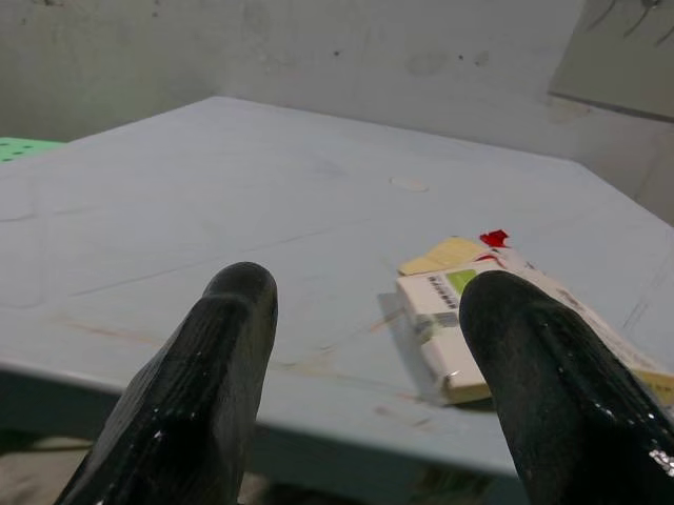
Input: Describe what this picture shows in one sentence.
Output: Two dark gripper fingers reach over a pale, scuffed tabletop with some small printed packaging on it, against a stained wall.
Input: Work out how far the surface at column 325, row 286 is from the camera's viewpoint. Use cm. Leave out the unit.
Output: 29.5
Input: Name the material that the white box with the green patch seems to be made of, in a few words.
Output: Thin cardboard
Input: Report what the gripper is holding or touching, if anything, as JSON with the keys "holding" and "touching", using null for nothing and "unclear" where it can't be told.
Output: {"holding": null, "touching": "unclear"}
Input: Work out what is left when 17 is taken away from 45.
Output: Taking 17 away from 45 leaves 28.
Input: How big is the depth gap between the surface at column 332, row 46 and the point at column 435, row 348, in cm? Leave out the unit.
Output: 63.4
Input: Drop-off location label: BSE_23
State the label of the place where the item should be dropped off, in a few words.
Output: BSE_23
